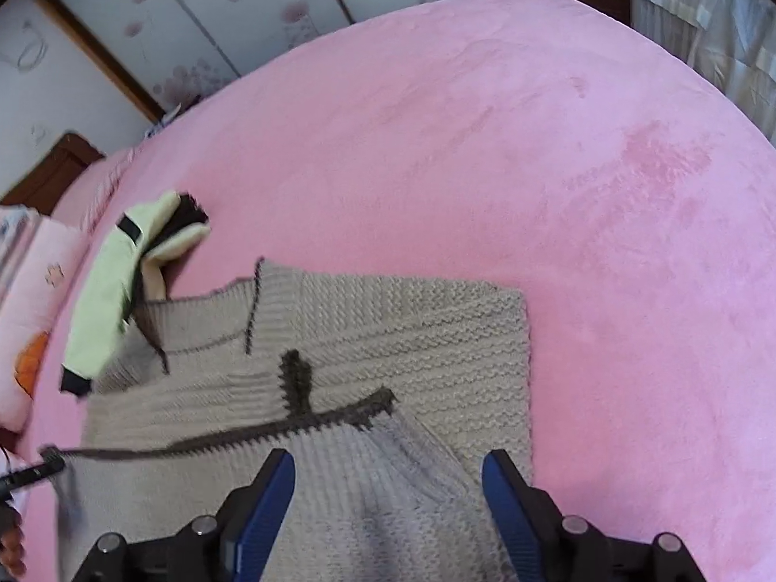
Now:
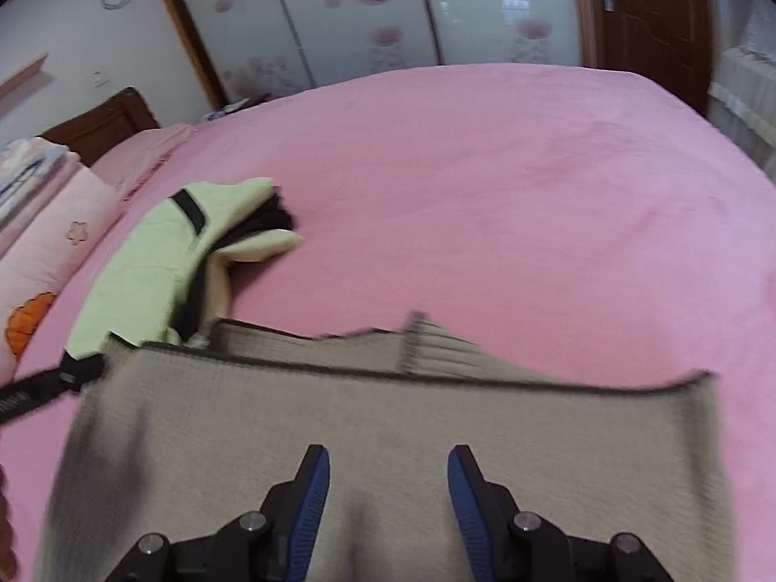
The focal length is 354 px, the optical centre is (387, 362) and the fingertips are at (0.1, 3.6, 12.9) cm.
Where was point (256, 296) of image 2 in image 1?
[182, 281]
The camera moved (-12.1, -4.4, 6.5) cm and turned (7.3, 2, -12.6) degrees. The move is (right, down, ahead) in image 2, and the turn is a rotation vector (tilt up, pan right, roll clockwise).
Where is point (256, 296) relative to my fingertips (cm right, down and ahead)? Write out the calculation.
Same point in image 1: (182, 281)
Lens distortion: too large to triangulate
Depth by eye ≈ 32.0 cm
Right of the camera ≈ -12.6 cm
Down from the camera ≈ -6.3 cm
Offset = (right, down, depth) − fingertips = (-12.6, -6.3, 32.0) − (0.1, 3.6, 12.9) = (-12.7, -9.9, 19.1) cm
Between the fingers? no
